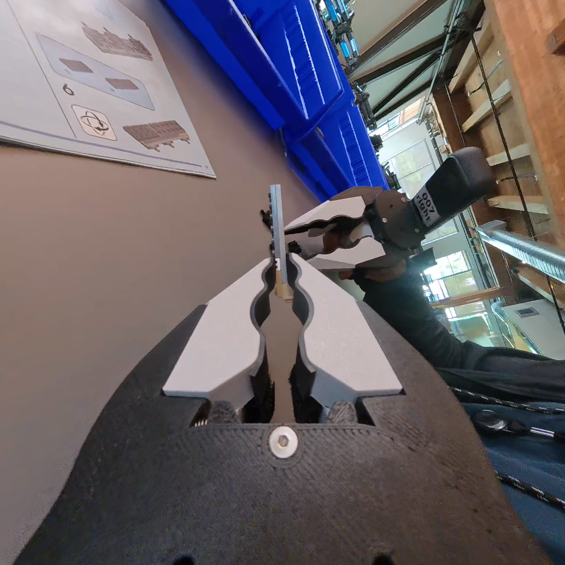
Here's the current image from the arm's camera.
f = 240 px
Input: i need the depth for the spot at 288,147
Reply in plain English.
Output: Roughly 37.0 centimetres from the viewpoint.
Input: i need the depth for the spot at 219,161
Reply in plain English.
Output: Roughly 21.2 centimetres from the viewpoint.
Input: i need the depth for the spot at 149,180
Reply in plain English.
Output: Roughly 14.4 centimetres from the viewpoint.
